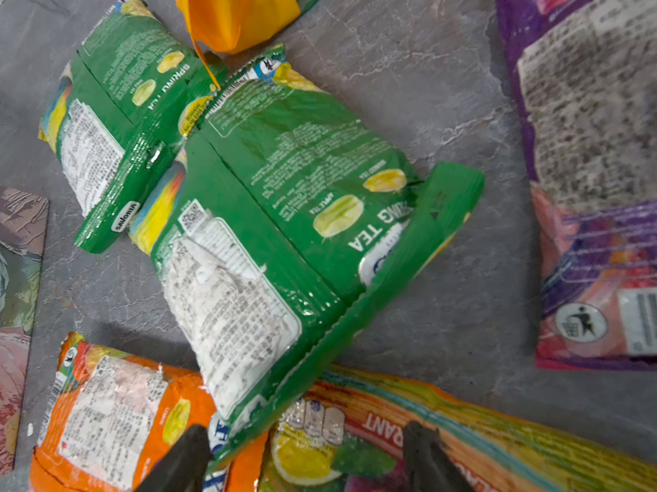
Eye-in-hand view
Q1. Left or right: which direction should I push the orange packet at column 126, row 403 to widen its gap from the photo's centre line?
A1. Left.

Q2. If someone at the camera is told to take the leftmost of the two, which do they pick, the green packet at column 270, row 224 or the orange packet at column 126, row 403?
A2. The orange packet.

Q3. If someone viewed this photo upside down, would the green packet at column 270, row 224 look lower than the orange packet at column 126, row 403 to them?
A3. Yes.

Q4. Which of the orange packet at column 126, row 403 or the green packet at column 270, row 224 survives longer if the picture is cropped upward from its bottom?
A4. The green packet.

